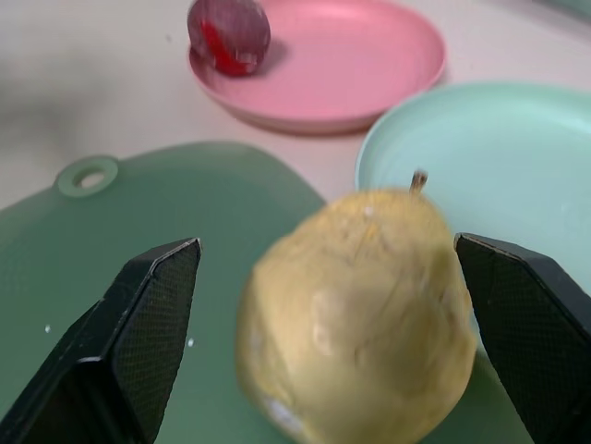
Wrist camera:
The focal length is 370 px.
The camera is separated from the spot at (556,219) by 7.4 in.
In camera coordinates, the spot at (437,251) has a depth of 4.0 in.
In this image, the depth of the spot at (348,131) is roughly 9.6 in.
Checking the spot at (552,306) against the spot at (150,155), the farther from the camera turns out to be the spot at (150,155).
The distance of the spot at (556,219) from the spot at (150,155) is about 9.4 in.
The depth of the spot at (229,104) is 9.4 in.
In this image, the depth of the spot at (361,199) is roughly 4.6 in.
